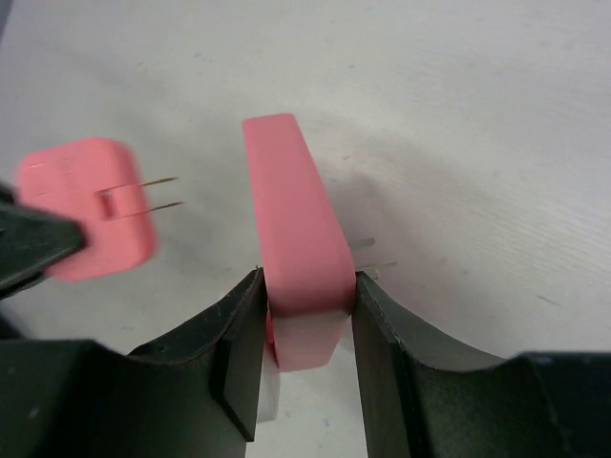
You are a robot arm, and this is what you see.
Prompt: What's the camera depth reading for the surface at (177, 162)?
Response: roughly 35.1 cm

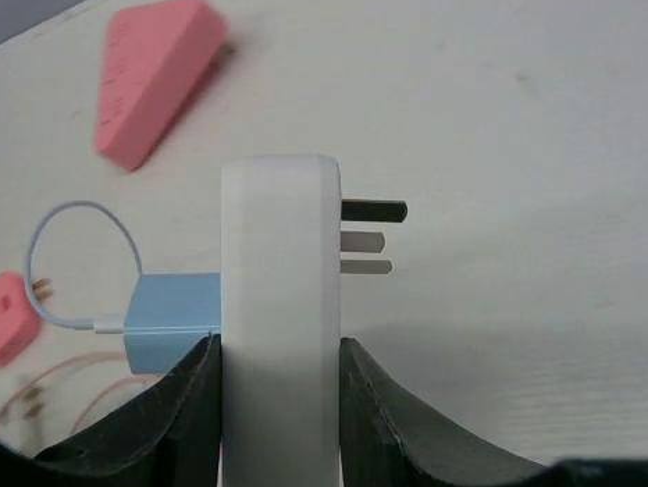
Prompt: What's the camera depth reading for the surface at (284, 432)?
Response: roughly 13.1 cm

